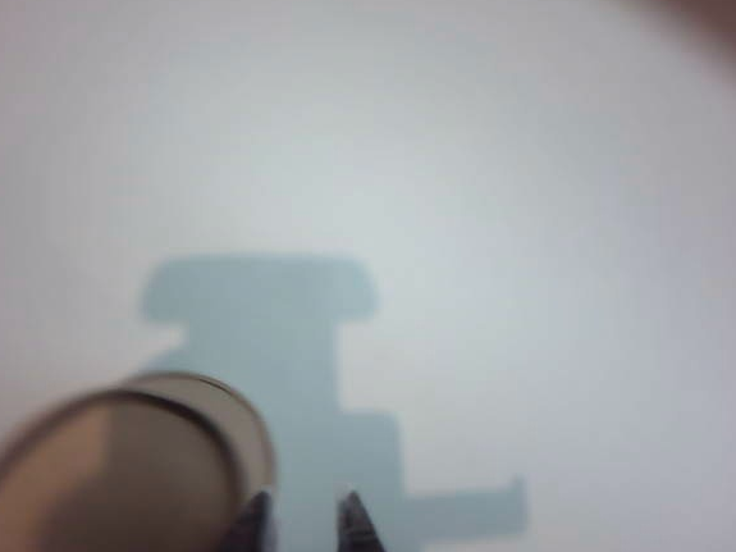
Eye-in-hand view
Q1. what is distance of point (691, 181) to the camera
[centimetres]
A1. 29.4 cm

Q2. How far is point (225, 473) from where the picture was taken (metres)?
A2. 0.126 m

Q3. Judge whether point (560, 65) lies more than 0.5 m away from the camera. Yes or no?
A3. no

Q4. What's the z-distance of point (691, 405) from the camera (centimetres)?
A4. 26.4 cm

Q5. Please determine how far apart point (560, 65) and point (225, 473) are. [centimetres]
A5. 25.6 cm

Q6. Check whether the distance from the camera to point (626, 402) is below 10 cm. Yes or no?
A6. no

